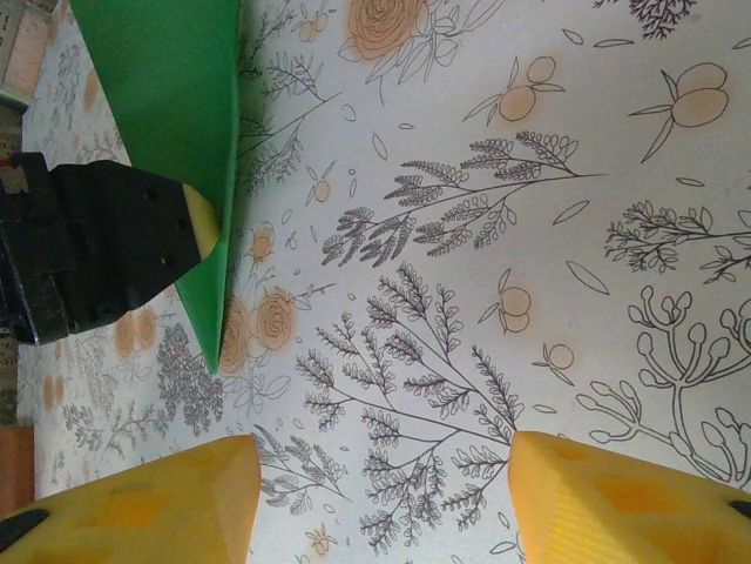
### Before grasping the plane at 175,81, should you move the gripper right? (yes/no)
No.

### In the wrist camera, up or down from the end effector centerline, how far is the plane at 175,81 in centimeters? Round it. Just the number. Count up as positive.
+7

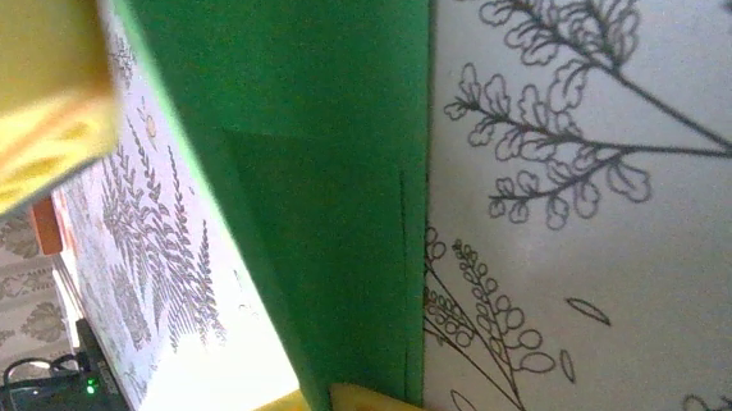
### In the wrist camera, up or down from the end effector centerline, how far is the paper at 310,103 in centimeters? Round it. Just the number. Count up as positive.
+6

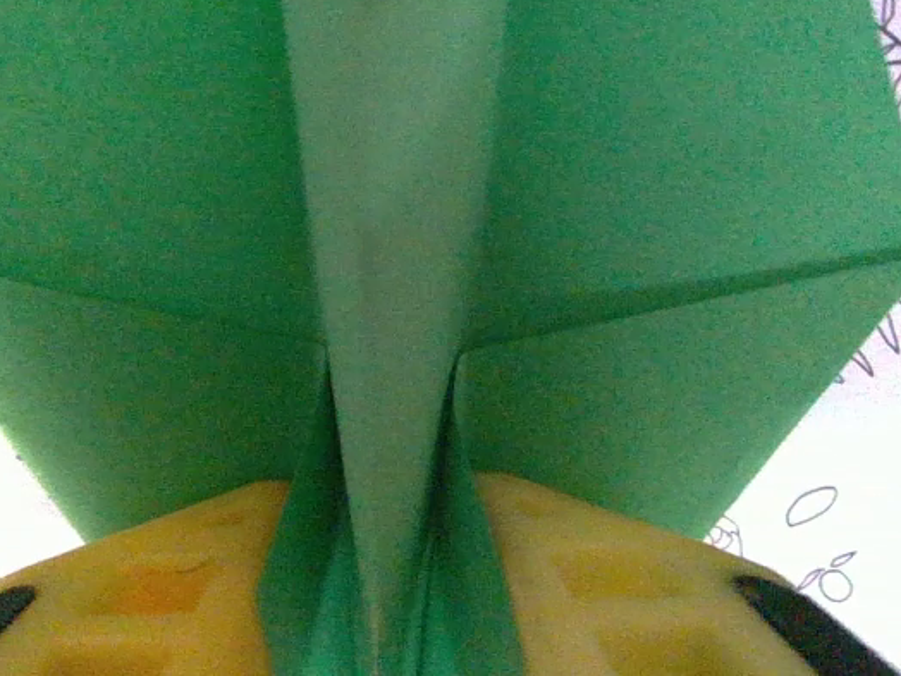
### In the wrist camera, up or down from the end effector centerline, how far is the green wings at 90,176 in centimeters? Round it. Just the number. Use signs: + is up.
+5

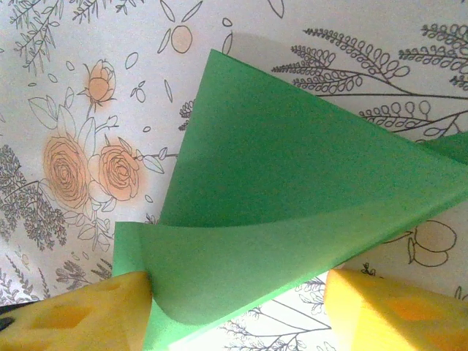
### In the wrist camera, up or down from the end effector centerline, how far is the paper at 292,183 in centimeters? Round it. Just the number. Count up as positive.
+3

